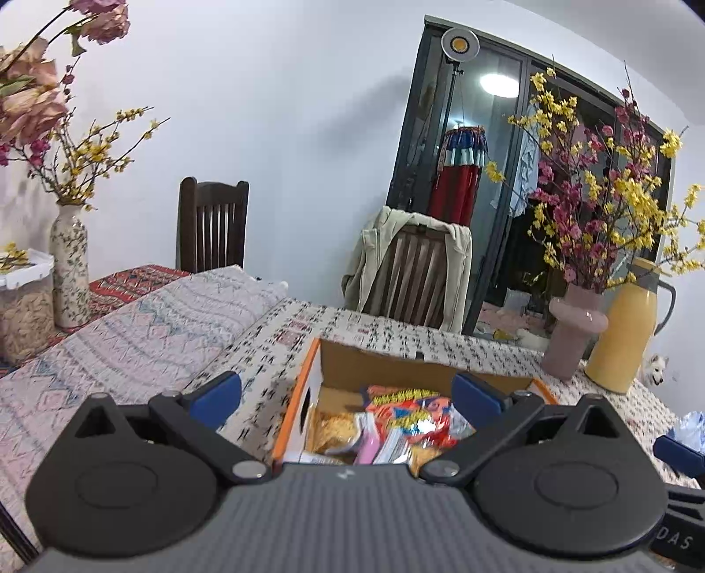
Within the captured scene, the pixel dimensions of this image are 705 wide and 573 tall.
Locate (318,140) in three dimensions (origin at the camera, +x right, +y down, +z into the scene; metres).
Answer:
(-0.170, -0.884, 1.772)

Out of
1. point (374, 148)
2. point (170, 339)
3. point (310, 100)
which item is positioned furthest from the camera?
point (374, 148)

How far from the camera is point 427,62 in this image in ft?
5.821

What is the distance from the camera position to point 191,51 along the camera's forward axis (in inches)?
24.90

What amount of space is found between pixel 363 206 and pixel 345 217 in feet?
0.430

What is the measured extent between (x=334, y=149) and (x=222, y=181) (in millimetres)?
954

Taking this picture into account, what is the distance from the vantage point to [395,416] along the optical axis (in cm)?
36.2

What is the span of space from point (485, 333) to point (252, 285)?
2704 mm

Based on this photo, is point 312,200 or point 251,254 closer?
point 251,254

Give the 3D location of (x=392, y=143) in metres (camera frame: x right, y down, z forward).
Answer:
(0.280, -0.928, 1.883)

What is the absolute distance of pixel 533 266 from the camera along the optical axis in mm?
3232

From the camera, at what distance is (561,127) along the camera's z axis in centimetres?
54.5

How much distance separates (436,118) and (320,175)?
0.874 metres

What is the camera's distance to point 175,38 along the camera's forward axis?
54.5 cm

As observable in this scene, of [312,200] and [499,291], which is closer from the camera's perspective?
[312,200]

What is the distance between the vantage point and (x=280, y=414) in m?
0.367

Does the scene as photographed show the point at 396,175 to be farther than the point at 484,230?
No

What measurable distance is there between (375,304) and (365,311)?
0.181ft

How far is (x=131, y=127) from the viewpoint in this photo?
54.5cm

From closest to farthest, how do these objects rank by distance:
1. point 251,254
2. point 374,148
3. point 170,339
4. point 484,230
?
point 170,339
point 251,254
point 374,148
point 484,230

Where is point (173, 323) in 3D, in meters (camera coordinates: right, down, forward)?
(-0.279, 0.048, 0.476)

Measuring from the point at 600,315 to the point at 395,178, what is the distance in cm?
162.9

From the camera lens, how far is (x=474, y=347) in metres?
0.689
